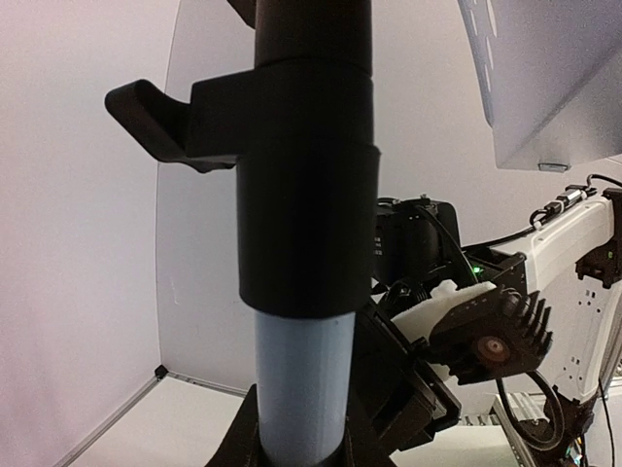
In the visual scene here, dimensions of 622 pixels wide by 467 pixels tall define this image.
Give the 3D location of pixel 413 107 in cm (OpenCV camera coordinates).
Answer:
(19.5, -20.9, 52.8)

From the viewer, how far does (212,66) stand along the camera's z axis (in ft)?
1.899

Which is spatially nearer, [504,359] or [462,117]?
[504,359]

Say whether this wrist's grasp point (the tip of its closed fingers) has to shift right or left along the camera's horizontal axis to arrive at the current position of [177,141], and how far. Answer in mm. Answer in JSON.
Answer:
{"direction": "left", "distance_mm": 24}

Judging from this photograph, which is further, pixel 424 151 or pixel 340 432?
pixel 424 151

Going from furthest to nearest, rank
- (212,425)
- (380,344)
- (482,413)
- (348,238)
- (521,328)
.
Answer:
(482,413) → (212,425) → (380,344) → (521,328) → (348,238)

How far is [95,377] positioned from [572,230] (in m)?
0.702

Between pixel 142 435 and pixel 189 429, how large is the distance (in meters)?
0.084

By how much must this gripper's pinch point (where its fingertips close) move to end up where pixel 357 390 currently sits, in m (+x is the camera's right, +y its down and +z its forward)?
(0.027, 0.026, 0.054)

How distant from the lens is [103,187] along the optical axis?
46.5cm

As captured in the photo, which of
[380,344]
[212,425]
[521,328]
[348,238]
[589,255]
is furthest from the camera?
[212,425]

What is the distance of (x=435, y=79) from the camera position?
514mm

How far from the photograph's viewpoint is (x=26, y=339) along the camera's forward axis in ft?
1.034

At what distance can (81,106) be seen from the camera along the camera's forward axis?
0.386m

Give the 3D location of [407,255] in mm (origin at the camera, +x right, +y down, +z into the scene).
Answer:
(73, 19, 221)

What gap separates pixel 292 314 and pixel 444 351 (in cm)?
12.2

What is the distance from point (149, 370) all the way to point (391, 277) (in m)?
0.616

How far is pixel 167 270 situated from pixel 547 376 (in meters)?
0.860

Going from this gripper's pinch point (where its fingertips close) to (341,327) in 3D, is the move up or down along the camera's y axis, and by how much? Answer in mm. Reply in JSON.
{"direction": "up", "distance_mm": 37}

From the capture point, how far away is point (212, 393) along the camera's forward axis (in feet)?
1.973

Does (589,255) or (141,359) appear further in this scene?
(141,359)

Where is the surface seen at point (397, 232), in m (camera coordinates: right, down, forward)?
(0.065, 0.003, 0.220)

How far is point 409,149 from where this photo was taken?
1.767ft

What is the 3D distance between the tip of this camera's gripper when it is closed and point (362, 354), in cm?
6.9

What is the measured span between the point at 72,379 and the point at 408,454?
563 mm

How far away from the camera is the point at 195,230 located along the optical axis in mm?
621

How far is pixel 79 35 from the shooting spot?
0.345 metres
